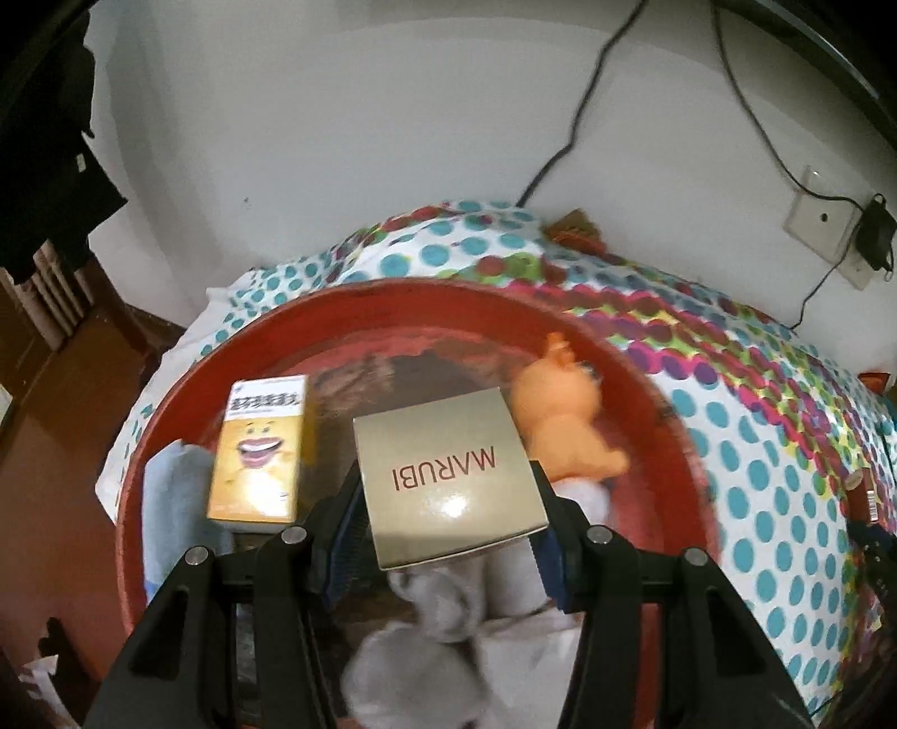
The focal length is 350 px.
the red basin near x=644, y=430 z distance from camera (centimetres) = 17.6
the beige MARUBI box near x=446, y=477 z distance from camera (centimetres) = 8.5
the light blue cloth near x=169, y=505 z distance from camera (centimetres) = 12.1
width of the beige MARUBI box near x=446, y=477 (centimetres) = 4.3
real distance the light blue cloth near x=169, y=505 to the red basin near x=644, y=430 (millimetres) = 261
